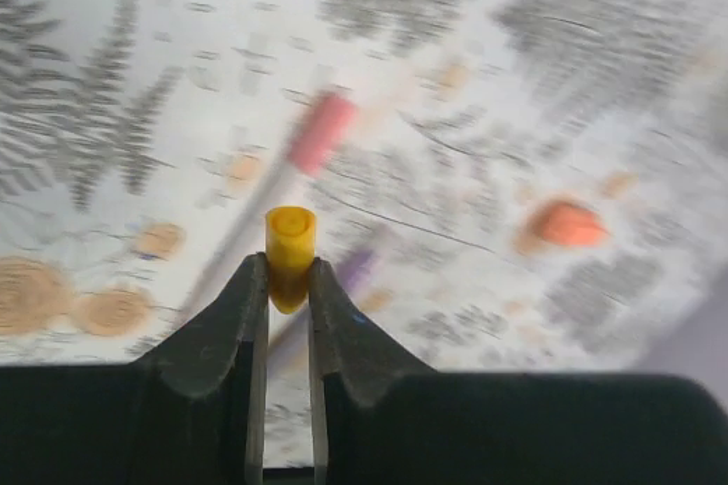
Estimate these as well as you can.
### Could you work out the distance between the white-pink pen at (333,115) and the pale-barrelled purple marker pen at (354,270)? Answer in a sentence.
Measured in 3D, the distance from the white-pink pen at (333,115) to the pale-barrelled purple marker pen at (354,270) is 9.2 centimetres.

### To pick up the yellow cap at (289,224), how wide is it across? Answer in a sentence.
Edge to edge, the yellow cap at (289,224) spans 1.1 centimetres.

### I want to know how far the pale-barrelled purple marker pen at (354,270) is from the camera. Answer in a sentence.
Measured from the camera, the pale-barrelled purple marker pen at (354,270) is 26.7 centimetres away.

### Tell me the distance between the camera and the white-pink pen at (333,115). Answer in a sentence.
The white-pink pen at (333,115) lies at roughly 20.4 centimetres from the camera.

